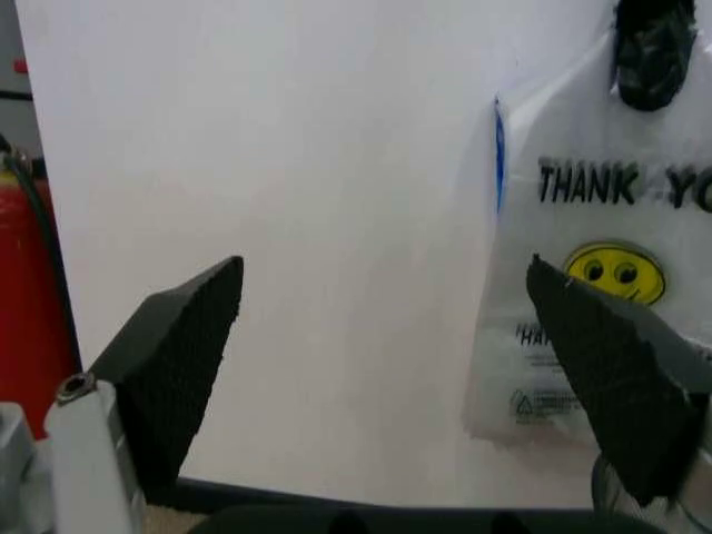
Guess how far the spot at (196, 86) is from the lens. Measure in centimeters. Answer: 47.1
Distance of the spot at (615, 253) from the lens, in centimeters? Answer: 42.2
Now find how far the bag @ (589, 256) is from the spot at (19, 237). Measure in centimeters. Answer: 78.7
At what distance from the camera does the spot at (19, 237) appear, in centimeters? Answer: 53.6
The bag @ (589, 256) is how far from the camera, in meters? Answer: 0.425
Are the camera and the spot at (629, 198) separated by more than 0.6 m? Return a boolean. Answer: False
